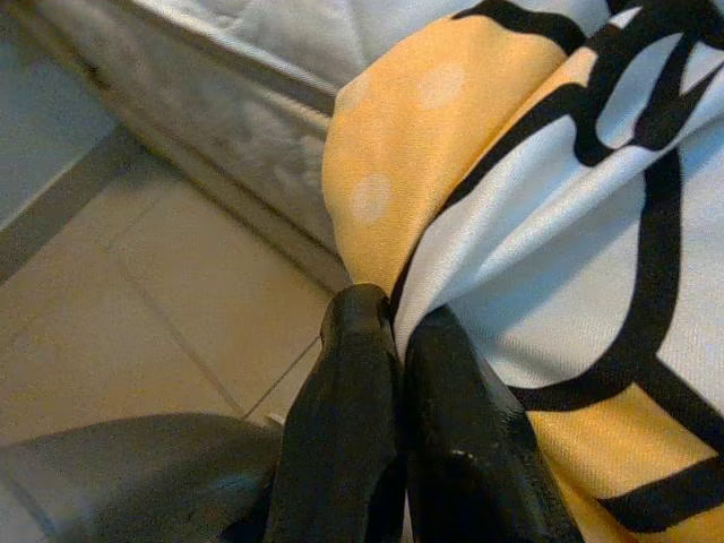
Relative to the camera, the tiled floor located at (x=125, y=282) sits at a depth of 955 mm.
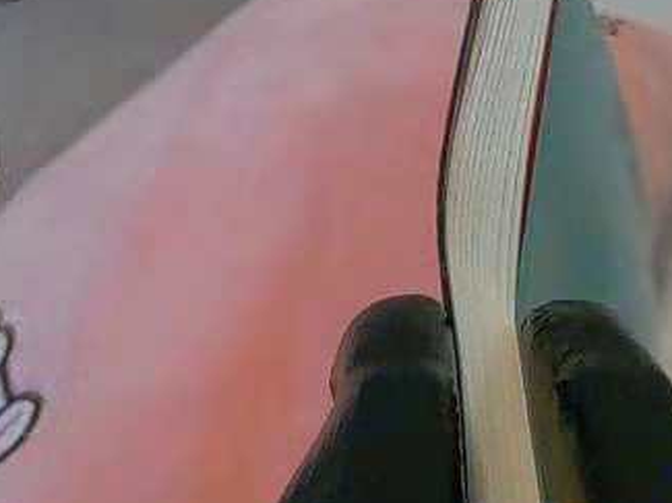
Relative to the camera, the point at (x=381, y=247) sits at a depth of 222 mm.
